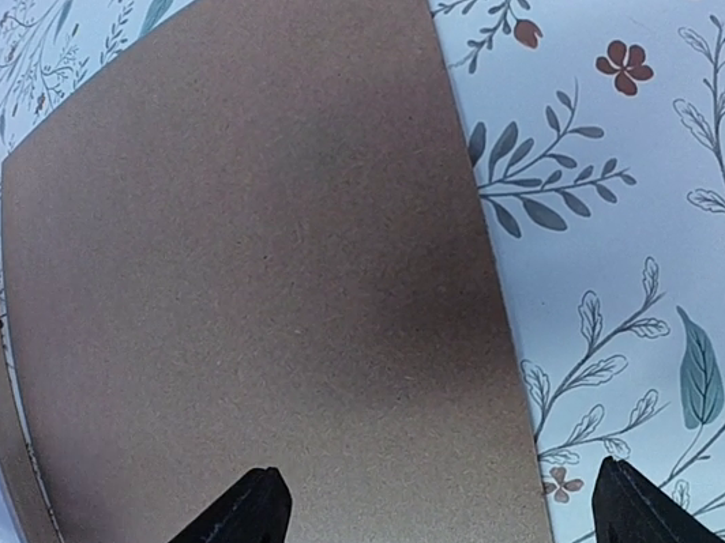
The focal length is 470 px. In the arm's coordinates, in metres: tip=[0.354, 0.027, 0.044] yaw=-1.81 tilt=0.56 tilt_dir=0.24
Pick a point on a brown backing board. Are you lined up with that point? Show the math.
Brown backing board: pixel (252, 275)
Going straight down, the gripper lands at: (472, 439)
Offset right in the image: about -0.075 m
Offset up in the image: about 0.050 m
Image right, in the arm's axes = (cos(yaw), sin(yaw)) = (cos(-1.81), sin(-1.81)) = (-0.237, -0.972)
Image up, in the arm's axes = (-sin(yaw), cos(yaw)) = (0.972, -0.237)
Move = offset right * image right + offset up * image up = -0.075 * (-0.237, -0.972) + 0.050 * (0.972, -0.237) = (0.066, 0.061) m
Target = tip + move = (0.354, 0.027) + (0.066, 0.061) = (0.420, 0.088) m
Distance to move = sqrt(0.066^2 + 0.061^2) = 0.090 m
Lined up (within 0.02 m)? 0.090 >= 0.02, so no
